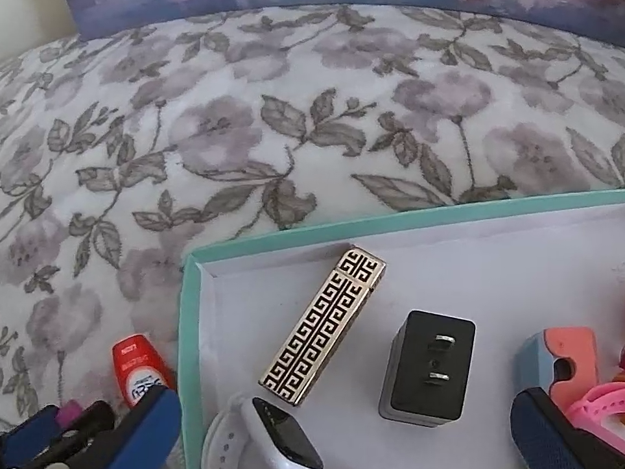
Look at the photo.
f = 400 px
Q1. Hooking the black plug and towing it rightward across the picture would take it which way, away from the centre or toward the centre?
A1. away from the centre

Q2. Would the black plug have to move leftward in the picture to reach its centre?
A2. yes

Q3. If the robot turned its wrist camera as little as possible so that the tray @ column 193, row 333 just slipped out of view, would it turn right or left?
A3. right

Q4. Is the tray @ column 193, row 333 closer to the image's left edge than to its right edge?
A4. yes

